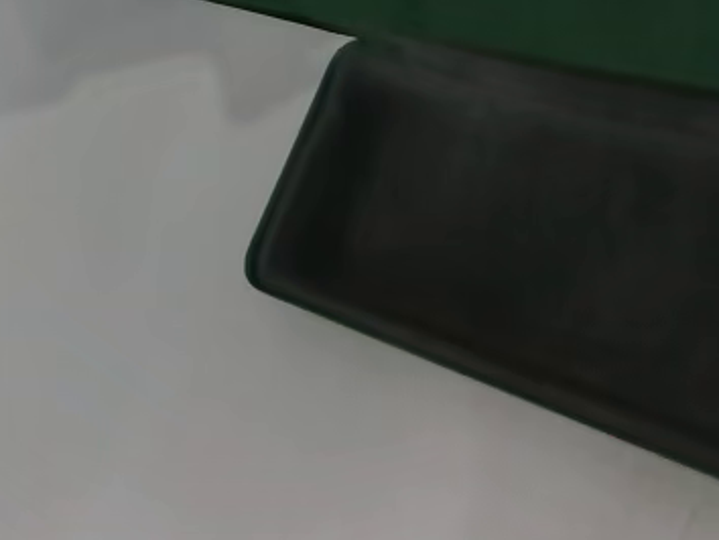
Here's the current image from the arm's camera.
From where the camera is, is the point at (11, 9) the more distant one compared to the point at (594, 449)? Answer yes or no.
Yes.
Depth reading at the point at (512, 311)? (in centimeters)
The point at (512, 311) sits 24.8 cm from the camera.
The point at (173, 271) is further than the point at (701, 514) by how much? (in centimeters)
The distance from the camera to the point at (173, 271) exceeds that to the point at (701, 514) by 10.9 cm.
